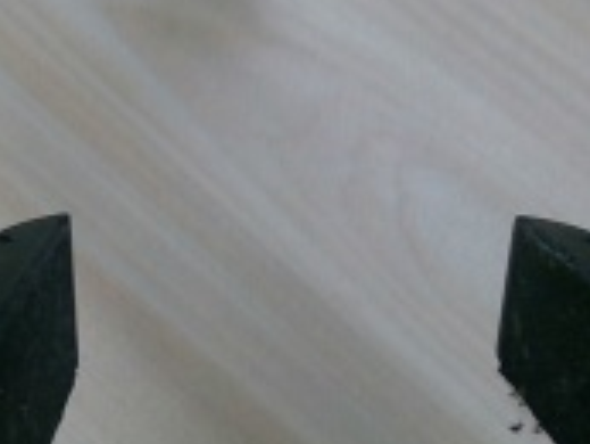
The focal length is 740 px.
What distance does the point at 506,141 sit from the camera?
7.85 inches

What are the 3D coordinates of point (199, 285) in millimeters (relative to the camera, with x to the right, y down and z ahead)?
(-24, 16, 182)

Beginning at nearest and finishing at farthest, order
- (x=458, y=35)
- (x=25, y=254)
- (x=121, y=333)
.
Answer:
(x=25, y=254) → (x=121, y=333) → (x=458, y=35)

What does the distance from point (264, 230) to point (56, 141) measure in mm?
58

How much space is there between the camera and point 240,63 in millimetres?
194

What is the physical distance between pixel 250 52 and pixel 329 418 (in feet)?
0.312

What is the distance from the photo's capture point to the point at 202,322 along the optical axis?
7.09 inches

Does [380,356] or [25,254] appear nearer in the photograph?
[25,254]

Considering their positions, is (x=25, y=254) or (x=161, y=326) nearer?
(x=25, y=254)

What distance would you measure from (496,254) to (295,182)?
0.054m

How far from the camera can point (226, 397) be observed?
17.7 centimetres

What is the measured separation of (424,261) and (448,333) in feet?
0.061

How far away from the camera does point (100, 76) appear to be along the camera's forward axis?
188 millimetres

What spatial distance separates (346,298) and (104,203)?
0.065m

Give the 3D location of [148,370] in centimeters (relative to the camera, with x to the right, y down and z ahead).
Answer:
(-3.6, 3.6, 17.6)

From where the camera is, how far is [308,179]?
0.625ft

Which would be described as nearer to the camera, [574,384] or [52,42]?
[574,384]

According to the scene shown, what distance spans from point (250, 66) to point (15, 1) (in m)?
0.065

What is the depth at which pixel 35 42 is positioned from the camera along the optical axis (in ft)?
0.617

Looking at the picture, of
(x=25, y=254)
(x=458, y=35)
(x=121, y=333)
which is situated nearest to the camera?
(x=25, y=254)

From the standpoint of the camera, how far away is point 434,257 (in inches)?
7.51

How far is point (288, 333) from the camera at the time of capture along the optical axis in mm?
182

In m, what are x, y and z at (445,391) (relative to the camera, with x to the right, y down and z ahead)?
(0.036, 0.041, 0.185)
